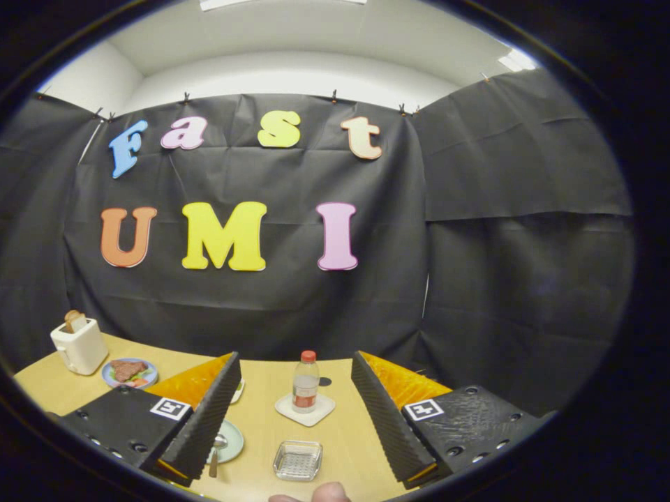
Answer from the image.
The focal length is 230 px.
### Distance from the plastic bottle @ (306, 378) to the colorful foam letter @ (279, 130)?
About 100.3 cm apart.

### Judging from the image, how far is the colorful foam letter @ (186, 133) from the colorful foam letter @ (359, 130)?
Just about 78.7 cm.

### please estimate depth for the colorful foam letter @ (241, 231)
It's 81.6 cm away.

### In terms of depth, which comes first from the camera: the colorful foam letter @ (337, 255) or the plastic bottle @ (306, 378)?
It looks like the plastic bottle is nearer.

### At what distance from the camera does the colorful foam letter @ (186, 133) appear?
That's 76.2 cm.

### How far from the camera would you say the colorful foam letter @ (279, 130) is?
It's 81.4 cm away.

